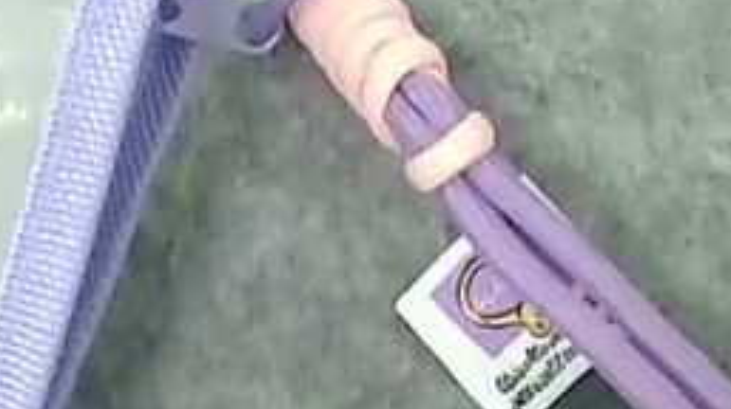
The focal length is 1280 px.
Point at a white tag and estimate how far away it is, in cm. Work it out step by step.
Location: (507, 350)
Edge pixels: (423, 273), (554, 404)
Size in the image = √((554 - 423)² + (404 - 273)²) = 185 px
Actual size ≈ 2.9 cm
Distance from the camera = focal length × actual size / size in the image = 1280 × 2.9 / 185 = 20.1 cm
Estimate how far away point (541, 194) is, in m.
0.189
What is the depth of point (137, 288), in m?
0.201
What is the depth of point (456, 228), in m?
0.203
